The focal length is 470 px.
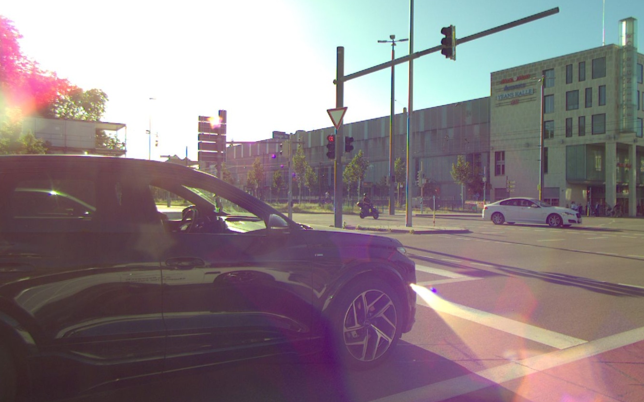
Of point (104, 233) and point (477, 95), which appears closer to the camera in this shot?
point (104, 233)

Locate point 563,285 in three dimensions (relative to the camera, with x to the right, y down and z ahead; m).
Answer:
(3.85, 1.30, 7.64)

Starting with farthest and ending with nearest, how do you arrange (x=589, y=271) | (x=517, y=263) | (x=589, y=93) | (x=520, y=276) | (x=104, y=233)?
(x=589, y=93) → (x=517, y=263) → (x=589, y=271) → (x=520, y=276) → (x=104, y=233)

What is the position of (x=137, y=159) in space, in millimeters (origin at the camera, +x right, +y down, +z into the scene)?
(-1459, -315, 3720)

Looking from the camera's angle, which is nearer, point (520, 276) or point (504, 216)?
point (520, 276)

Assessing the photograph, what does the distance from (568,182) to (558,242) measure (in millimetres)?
58508

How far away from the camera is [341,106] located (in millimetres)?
16127

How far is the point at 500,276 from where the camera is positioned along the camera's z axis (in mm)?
8202

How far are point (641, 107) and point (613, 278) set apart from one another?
6993cm

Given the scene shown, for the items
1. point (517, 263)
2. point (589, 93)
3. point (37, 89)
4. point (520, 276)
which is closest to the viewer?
point (520, 276)

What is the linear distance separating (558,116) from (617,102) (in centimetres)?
714

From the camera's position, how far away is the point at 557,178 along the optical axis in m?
65.6

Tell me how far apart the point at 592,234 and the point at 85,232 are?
1855 cm

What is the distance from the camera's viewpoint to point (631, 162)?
63.7 metres

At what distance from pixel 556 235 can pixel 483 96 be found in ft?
207

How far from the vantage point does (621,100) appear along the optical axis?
196 ft

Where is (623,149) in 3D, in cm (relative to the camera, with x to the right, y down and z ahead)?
(4352, -713, 6903)

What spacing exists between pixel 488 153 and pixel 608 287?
7045cm

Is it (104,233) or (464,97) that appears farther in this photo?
(464,97)

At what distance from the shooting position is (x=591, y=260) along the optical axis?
1052 centimetres

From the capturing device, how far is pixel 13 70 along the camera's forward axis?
52464mm

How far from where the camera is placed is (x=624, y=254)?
11.7 metres

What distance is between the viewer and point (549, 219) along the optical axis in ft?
78.5
